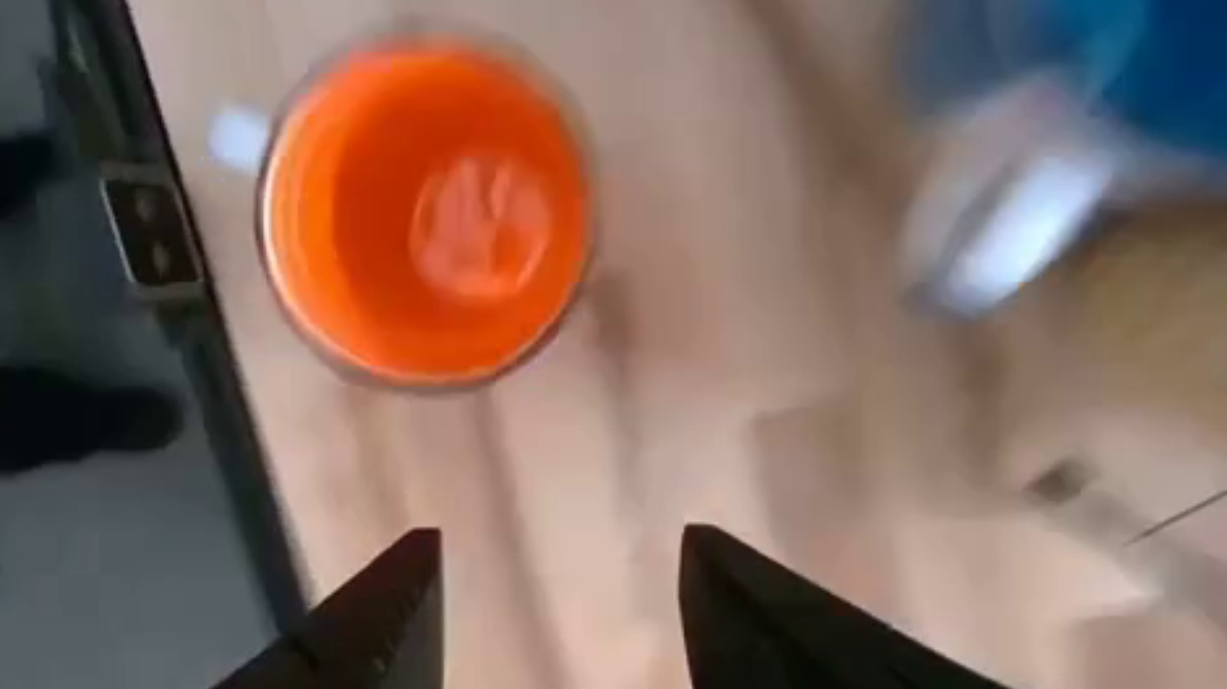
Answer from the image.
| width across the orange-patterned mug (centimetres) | 8 |
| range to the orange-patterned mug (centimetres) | 22 |
